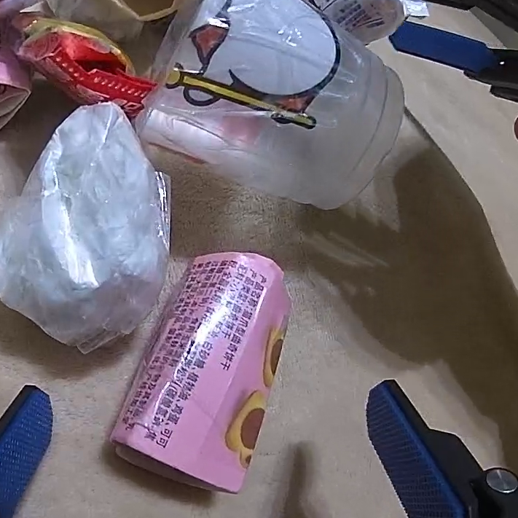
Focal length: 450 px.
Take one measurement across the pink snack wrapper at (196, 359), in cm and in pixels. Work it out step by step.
Physical size ≈ 3.6 cm
Endpoints: (148, 342), (272, 387)
Size in the image = √((272 - 148)² + (387 - 342)²) = 132 px
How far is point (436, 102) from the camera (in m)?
0.316
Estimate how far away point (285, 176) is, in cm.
13.1
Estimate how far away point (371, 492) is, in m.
0.144
